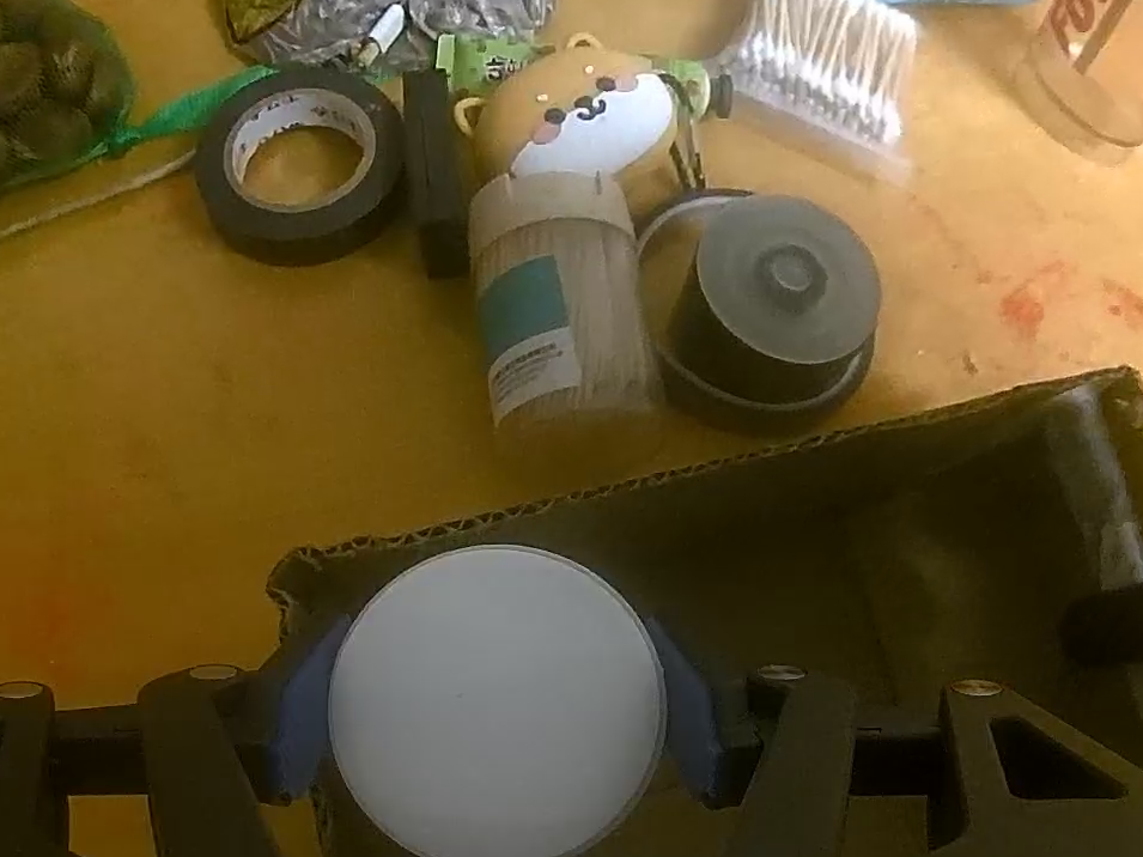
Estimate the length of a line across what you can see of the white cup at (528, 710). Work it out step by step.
Real size: about 4.4 cm
Edge pixels: (329, 710), (664, 710)
Size in pixels = 664 - 329 = 335 px
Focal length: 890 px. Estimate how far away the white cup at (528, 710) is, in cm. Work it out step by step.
Distance = focal length * real size / size in pixels = 890 * 4.4 / 335 = 11.7 cm
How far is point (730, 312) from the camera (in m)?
0.231
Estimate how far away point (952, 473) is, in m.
0.233
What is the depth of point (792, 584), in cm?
23.6
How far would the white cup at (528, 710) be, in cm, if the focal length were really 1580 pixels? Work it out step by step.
Distance = focal length * real size / size in pixels = 1580 * 4.4 / 335 = 20.8 cm
